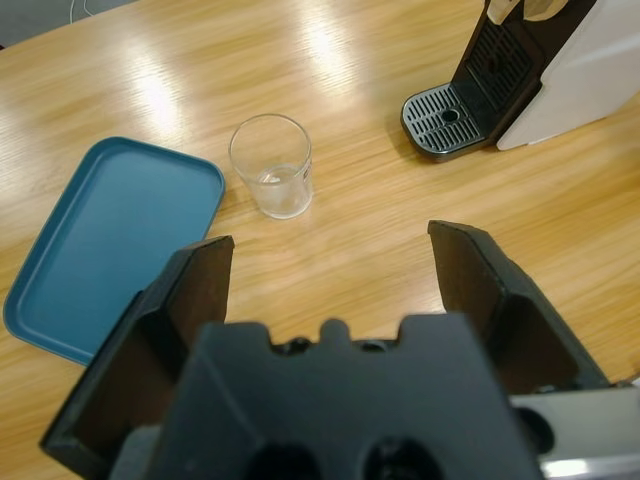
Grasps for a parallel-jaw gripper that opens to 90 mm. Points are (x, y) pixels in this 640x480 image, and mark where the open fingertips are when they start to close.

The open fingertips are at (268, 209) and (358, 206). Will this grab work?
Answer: No

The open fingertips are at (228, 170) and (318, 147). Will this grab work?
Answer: Yes

